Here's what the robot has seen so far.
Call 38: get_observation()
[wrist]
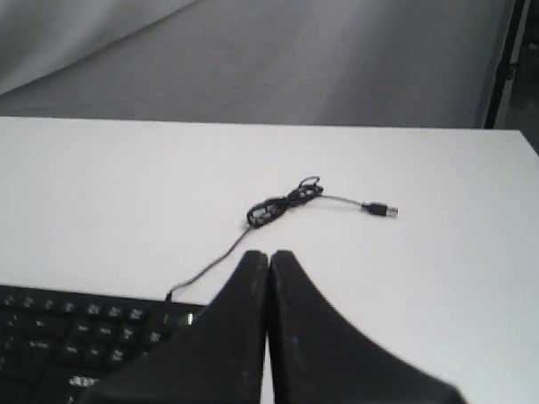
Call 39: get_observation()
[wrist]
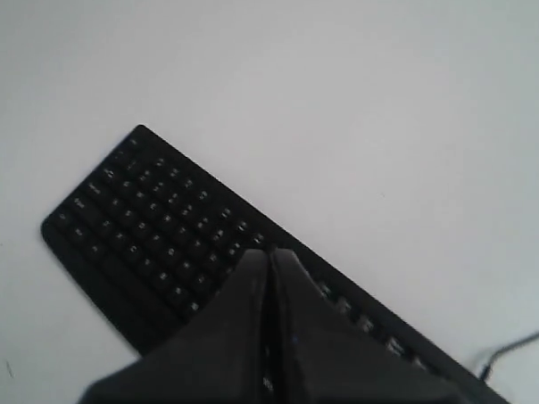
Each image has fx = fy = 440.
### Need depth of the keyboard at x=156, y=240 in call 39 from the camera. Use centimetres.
38.5 cm.

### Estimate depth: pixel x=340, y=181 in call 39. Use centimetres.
40.1 cm.

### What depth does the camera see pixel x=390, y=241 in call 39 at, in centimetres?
37.1 cm.

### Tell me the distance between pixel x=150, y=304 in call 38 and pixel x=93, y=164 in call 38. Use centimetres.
30.9 cm.

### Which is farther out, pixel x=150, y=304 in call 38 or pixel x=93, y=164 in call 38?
Pixel x=93, y=164 in call 38.

